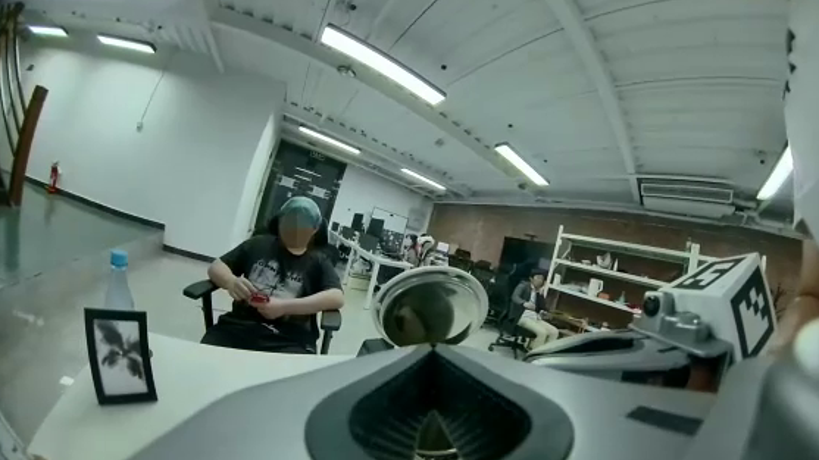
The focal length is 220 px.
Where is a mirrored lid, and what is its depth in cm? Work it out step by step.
Position in the image: (431, 303)
Opposite edges: (373, 308), (488, 301)
Apparent size = sqrt((488 - 373)**2 + (308 - 301)**2) = 115 px
Real size ~ 12.8 cm
Depth = focal length * real size / apparent size = 220 * 12.8 / 115 = 24.5 cm
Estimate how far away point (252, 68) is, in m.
2.242
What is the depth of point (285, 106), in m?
3.286
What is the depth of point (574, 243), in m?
3.516
